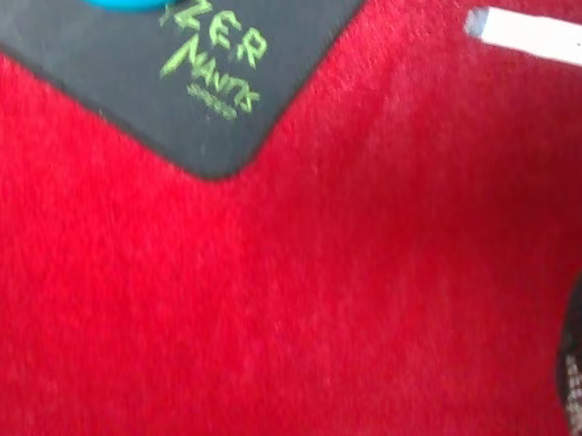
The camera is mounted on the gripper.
### How far would my fingertips travel in a straight line to get to the white pen?
0.269 m in a straight line.

